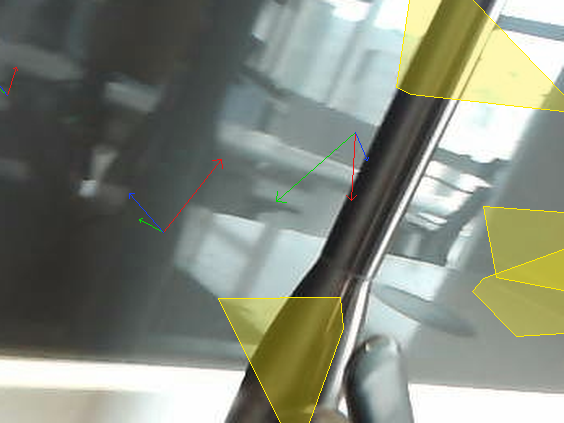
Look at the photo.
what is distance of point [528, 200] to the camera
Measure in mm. 543 millimeters
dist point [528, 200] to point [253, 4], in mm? 294 millimeters
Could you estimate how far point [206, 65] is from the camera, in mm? 330 millimeters
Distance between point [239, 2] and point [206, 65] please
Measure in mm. 31 millimeters
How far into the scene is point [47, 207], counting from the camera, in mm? 304 millimeters
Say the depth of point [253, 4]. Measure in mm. 334 millimeters
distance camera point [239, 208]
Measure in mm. 374 millimeters
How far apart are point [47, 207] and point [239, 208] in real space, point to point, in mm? 104 millimeters
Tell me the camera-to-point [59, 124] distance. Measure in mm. 294 millimeters
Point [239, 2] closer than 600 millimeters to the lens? yes
